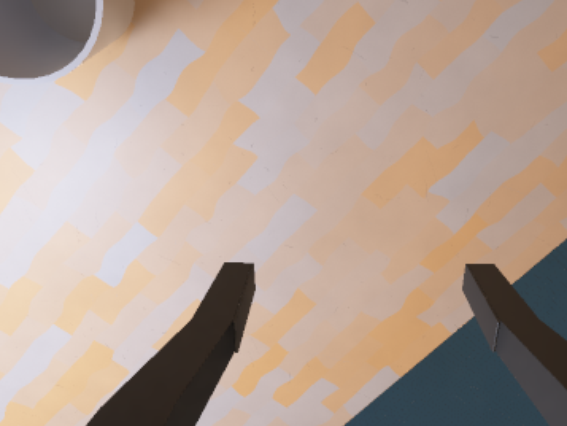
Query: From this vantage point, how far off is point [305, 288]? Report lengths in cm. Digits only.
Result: 36.6
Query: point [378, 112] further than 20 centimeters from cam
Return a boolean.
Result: true
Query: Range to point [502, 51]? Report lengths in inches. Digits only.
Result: 11.3
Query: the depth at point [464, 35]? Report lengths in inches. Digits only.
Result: 11.2
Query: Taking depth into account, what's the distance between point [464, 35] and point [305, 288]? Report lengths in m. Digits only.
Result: 0.215
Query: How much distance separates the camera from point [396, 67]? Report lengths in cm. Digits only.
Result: 29.6
